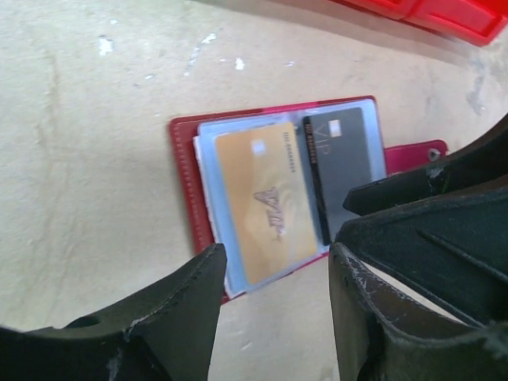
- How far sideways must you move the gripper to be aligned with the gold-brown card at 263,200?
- left: 1.0 cm
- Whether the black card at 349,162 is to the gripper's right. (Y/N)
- Y
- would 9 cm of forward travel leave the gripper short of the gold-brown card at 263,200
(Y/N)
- N
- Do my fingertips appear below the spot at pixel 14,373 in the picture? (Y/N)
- N
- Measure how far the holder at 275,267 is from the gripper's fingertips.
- 7.7 cm
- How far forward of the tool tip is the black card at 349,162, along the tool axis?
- 10.2 cm
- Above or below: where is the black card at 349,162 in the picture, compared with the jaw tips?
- above
